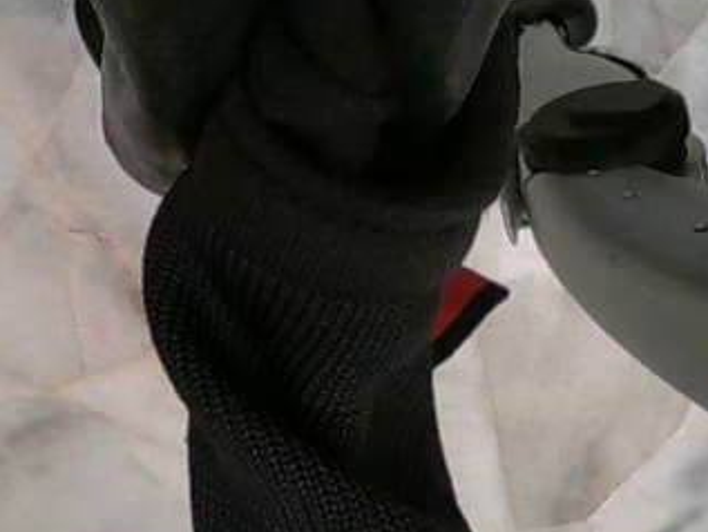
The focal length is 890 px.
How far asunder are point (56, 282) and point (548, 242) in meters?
0.575

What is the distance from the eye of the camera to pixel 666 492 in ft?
3.446

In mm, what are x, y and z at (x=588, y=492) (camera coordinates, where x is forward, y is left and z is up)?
(1043, -253, -249)

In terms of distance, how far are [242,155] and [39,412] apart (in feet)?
3.047

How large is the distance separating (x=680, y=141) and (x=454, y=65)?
391 mm

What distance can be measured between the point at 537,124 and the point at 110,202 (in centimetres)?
49.3

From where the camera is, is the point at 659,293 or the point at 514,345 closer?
the point at 659,293

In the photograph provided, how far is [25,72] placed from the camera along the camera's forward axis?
0.748m

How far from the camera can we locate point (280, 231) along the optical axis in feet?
0.240

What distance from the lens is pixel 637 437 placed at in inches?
39.68

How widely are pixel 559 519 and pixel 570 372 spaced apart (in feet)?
0.664

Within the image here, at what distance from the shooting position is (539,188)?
1.421 ft

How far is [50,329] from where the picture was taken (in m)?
0.873

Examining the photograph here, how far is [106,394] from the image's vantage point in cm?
91.9

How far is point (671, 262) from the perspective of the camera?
343 millimetres

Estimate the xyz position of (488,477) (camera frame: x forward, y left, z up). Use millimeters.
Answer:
(1018, -142, -230)

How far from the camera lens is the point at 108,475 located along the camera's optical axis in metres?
0.972

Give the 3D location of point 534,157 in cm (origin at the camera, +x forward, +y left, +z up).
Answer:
(43.6, -8.4, 5.2)

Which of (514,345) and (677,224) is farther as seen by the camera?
(514,345)

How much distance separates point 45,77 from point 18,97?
1.25 inches
